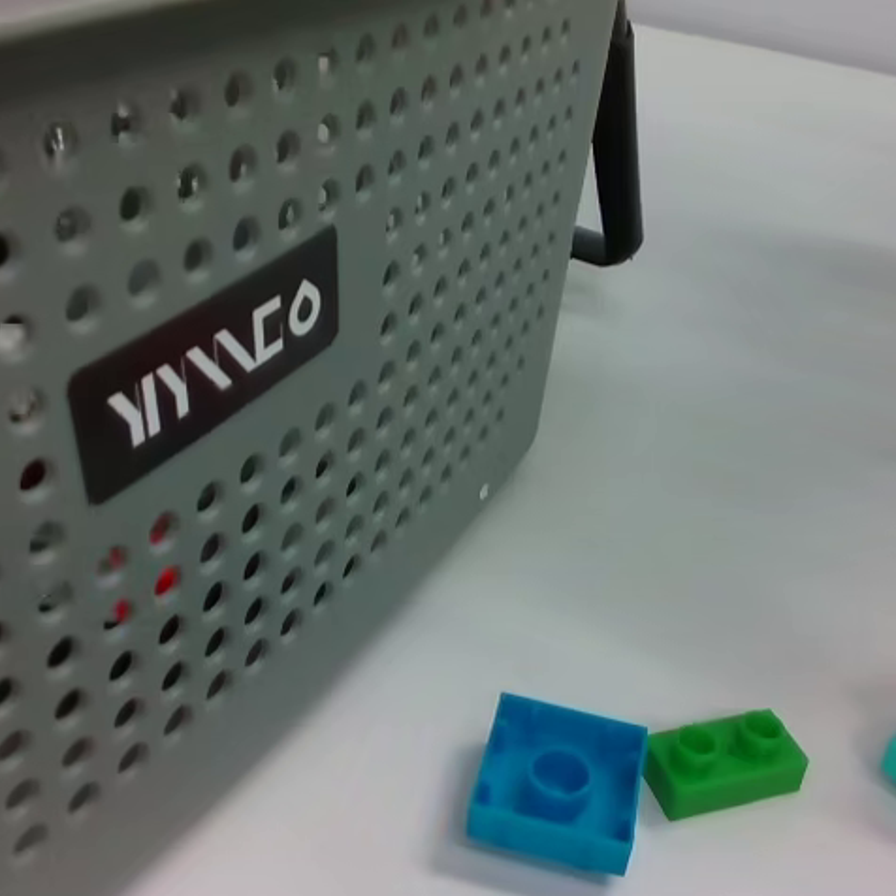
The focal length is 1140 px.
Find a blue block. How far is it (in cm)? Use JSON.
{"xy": [558, 782], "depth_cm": 23.2}
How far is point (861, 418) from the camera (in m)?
0.378
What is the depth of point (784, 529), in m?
0.323
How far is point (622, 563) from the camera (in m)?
0.305
